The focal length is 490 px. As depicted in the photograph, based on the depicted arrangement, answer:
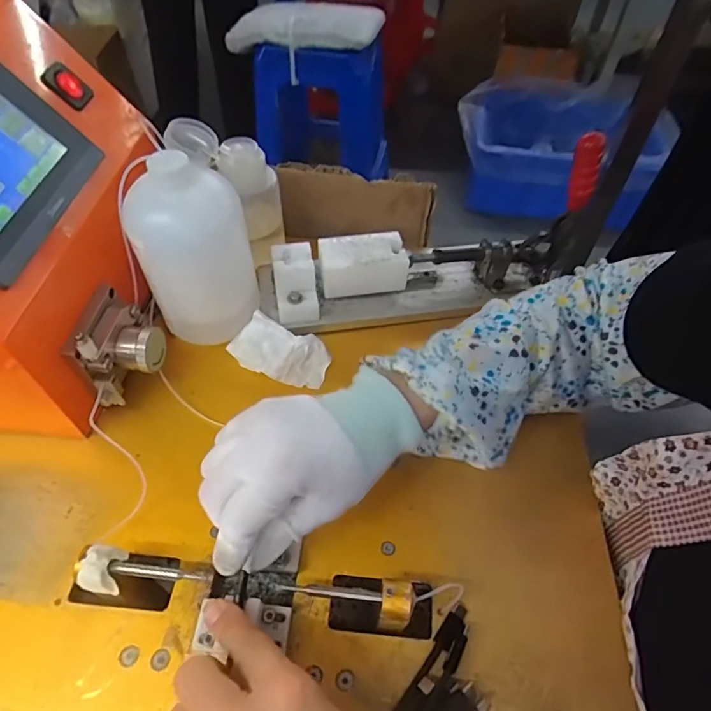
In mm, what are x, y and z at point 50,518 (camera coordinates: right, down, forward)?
(-198, 106, 320)

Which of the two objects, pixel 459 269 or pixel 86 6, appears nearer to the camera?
pixel 459 269

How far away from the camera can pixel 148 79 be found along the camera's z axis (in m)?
1.661

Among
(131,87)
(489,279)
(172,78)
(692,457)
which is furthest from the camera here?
(131,87)

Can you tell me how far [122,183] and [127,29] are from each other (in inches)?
67.56

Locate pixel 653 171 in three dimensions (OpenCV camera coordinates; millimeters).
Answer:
(842, -519, 1387)

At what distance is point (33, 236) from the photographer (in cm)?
29.5

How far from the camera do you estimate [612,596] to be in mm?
291

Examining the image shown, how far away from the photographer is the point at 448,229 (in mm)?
1517

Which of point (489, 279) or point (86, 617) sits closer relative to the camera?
point (86, 617)

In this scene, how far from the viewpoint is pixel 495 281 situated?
440 mm

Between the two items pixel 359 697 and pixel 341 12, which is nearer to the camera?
pixel 359 697

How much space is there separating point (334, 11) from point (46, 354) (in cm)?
129.1

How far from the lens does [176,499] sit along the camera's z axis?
0.329 m

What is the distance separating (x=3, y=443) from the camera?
13.79 inches

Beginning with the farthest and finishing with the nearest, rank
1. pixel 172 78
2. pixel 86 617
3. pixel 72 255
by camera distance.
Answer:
pixel 172 78 > pixel 72 255 > pixel 86 617

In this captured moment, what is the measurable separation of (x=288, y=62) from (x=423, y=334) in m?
1.100

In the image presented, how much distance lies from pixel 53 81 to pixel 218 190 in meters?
0.142

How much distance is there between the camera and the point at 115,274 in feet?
1.163

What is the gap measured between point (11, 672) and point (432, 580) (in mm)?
239

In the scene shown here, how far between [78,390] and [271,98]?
1.321m

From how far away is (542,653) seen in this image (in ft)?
0.903

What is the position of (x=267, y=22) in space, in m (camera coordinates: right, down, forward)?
(-0.215, -0.818, 1.208)
